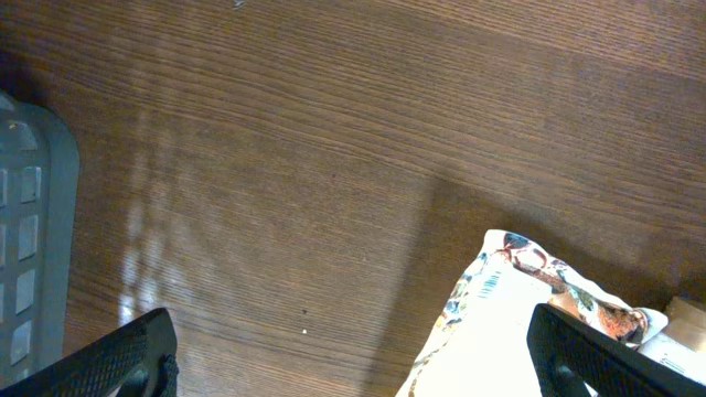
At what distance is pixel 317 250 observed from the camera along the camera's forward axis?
26.7cm

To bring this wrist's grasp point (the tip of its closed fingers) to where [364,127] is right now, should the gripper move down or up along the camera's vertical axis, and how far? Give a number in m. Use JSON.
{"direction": "up", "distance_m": 0.084}

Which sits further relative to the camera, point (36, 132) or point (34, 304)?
point (34, 304)

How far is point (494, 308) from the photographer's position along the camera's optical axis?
246 mm

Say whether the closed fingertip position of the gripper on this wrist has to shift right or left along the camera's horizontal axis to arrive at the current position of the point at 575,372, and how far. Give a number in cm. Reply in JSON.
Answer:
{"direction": "right", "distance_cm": 4.9}

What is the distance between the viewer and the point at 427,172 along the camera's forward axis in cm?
25.4

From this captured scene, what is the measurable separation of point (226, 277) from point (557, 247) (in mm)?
247

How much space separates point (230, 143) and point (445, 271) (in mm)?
183

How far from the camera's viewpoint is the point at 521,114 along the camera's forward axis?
0.805 feet

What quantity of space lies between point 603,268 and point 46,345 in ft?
1.394

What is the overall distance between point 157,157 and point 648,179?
351 mm

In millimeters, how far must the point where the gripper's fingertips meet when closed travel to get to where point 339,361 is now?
208

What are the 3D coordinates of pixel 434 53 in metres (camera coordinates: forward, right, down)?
(0.242, 0.054, -0.099)

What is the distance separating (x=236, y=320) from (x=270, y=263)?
0.056m

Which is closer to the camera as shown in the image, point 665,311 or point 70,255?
point 665,311

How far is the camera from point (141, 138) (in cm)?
26.0

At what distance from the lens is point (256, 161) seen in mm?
259

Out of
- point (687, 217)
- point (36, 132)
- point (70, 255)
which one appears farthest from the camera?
point (70, 255)

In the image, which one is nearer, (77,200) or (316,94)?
(316,94)

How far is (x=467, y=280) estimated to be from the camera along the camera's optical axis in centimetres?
23.6

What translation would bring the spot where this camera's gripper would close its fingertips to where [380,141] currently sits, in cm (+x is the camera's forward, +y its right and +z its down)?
(15.7, 1.9, -7.4)

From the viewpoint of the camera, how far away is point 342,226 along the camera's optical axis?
263mm

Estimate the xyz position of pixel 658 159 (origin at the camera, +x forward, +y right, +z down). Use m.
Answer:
(0.245, 0.210, -0.028)

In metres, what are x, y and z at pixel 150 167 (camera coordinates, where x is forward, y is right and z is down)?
(0.263, -0.151, -0.024)

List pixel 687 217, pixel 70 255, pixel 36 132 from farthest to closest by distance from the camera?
pixel 70 255, pixel 687 217, pixel 36 132

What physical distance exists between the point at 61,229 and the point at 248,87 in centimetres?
17.7

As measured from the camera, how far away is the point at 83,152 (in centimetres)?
26.4
